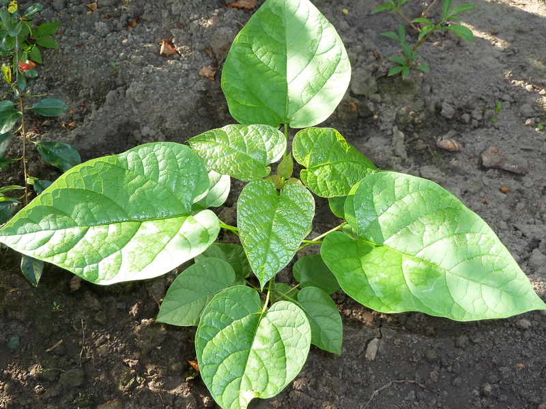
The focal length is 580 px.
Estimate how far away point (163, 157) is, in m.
0.487
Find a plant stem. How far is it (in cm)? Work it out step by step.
Pixel: (22, 120)
Endpoints: (16, 35), (27, 203)
Apparent size = √((27 − 16)² + (203 − 35)²) = 168 px
Real size ≈ 17.6 cm
Distance from the camera = focal length × real size ÷ apparent size = 580 × 17.6 ÷ 168 = 60.8 cm
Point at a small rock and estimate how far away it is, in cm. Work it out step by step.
Pixel: (504, 161)
Endpoints: (482, 155), (527, 168)
Apparent size = √((527 − 482)² + (168 − 155)²) = 47 px
Real size ≈ 5.6 cm
Distance from the camera = focal length × real size ÷ apparent size = 580 × 5.6 ÷ 47 = 69.1 cm
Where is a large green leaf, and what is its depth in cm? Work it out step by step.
Pixel: (272, 225)
Endpoints: (261, 286), (286, 185)
Apparent size = √((286 − 261)² + (286 − 185)²) = 104 px
Real size ≈ 8.7 cm
Distance from the camera = focal length × real size ÷ apparent size = 580 × 8.7 ÷ 104 = 48.5 cm
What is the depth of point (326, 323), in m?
0.539
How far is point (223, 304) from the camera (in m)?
0.487
